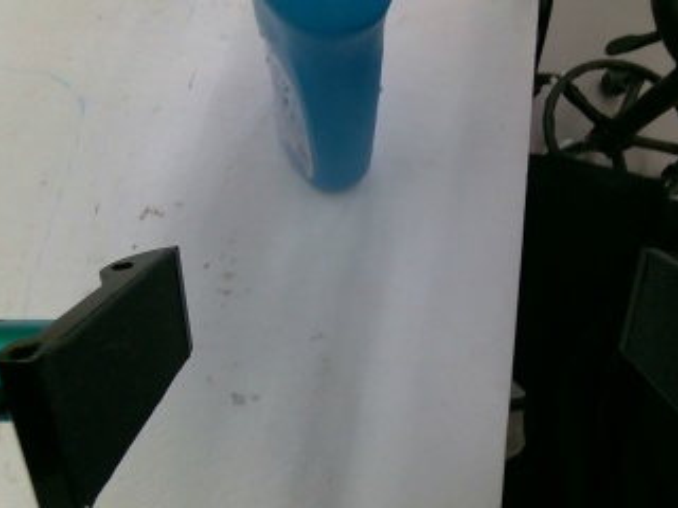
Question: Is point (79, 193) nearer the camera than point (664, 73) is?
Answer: Yes.

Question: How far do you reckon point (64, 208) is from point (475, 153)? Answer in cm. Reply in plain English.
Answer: The segment joining point (64, 208) and point (475, 153) has a length of 27.9 cm.

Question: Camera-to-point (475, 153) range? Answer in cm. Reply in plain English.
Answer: The distance between the camera and point (475, 153) comes out to 32.4 cm.

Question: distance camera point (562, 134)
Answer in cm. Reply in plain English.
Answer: From the lens, point (562, 134) is about 102.0 cm away.

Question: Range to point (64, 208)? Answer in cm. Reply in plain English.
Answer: Point (64, 208) lies at roughly 30.6 cm from the camera.

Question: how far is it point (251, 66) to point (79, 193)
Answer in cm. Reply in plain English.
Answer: The straight-line distance between point (251, 66) and point (79, 193) is 14.6 cm.

